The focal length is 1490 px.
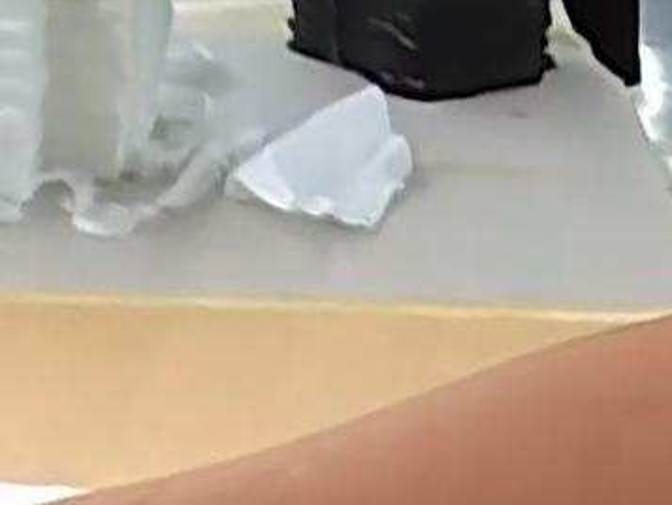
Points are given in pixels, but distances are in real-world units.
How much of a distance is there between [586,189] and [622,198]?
0.023 metres

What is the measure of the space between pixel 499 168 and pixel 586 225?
66mm

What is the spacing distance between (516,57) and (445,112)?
0.089 meters

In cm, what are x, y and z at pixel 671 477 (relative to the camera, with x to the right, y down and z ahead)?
(6.6, 4.4, 29.2)

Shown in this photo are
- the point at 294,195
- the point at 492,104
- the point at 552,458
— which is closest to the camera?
the point at 552,458

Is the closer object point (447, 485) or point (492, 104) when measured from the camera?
point (447, 485)

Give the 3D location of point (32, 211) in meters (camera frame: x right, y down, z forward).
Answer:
(-0.162, -0.022, 0.810)

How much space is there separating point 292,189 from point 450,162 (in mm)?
148

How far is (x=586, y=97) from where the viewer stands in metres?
1.120

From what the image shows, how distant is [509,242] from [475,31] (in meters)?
0.215

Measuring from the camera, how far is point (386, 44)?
1056 millimetres

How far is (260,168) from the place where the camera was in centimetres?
80.5

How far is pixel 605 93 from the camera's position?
114.5 cm

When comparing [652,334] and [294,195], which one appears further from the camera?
[294,195]

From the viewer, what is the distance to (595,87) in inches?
44.90

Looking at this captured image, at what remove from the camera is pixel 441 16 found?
1.036 m

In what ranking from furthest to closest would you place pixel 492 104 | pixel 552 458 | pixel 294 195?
pixel 492 104 → pixel 294 195 → pixel 552 458

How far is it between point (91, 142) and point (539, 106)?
0.345 m

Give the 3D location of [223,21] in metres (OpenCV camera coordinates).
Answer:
(-0.097, -0.198, 1.274)

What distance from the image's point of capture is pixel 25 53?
2.595 feet

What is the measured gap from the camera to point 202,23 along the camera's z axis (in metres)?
1.272

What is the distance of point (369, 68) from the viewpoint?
1074mm
